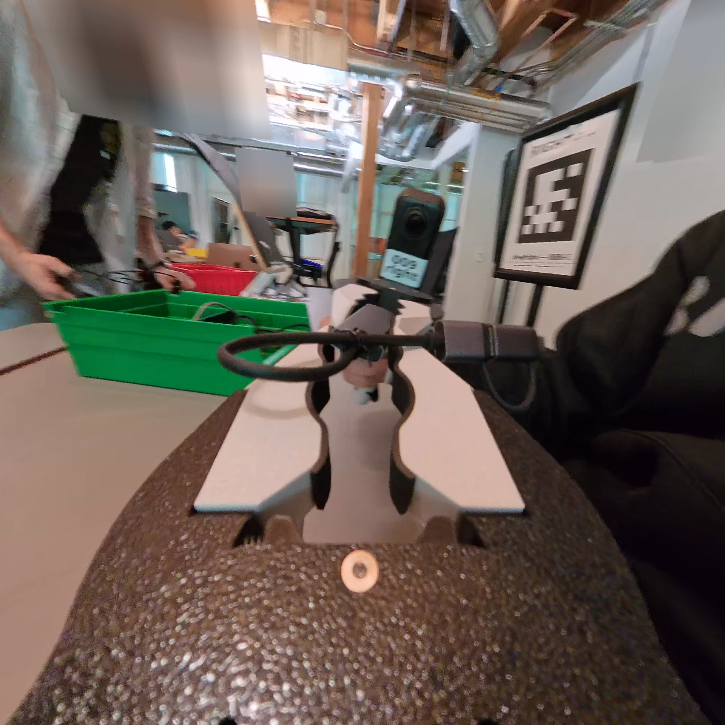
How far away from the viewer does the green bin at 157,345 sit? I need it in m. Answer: 0.385 metres
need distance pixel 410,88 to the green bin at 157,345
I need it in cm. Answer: 371.3 centimetres
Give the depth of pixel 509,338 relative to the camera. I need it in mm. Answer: 133 millimetres
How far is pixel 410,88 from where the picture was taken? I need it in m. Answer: 2.926 metres
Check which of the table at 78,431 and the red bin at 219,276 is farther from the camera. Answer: the red bin
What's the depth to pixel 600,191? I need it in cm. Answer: 52.5 centimetres
